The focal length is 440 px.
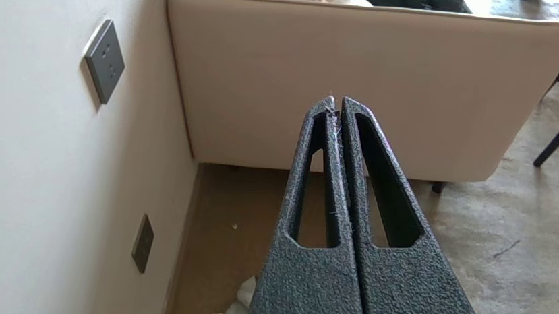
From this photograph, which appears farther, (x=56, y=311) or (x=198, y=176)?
(x=198, y=176)

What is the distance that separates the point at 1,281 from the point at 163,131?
1.736 feet

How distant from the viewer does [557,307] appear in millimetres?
1151

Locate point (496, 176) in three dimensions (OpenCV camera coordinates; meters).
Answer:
(0.710, 0.066, 1.415)

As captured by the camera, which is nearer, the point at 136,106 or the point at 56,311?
the point at 56,311

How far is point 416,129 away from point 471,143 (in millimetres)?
154

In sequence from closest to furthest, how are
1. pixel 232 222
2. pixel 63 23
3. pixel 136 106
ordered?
pixel 63 23, pixel 136 106, pixel 232 222

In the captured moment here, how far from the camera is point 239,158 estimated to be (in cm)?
119.9

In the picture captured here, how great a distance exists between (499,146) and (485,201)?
0.314m

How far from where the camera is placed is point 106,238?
2.161 feet

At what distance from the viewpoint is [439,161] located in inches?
45.64

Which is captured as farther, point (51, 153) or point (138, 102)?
point (138, 102)

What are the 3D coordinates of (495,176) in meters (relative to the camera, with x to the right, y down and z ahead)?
(0.708, 0.066, 1.415)

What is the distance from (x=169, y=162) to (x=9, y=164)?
56.9 cm

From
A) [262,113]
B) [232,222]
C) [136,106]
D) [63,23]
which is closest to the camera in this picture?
[63,23]

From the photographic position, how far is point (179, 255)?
1.149 meters

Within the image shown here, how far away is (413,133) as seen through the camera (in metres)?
1.079

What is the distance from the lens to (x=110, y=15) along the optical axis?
601 millimetres

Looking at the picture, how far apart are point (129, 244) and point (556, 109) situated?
1601mm

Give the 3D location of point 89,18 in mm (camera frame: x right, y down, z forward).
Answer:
(-231, -168, 537)

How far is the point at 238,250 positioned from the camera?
123.2 cm

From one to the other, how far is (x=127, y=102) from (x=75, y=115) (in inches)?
6.63

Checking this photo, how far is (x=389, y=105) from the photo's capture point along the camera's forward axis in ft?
3.308
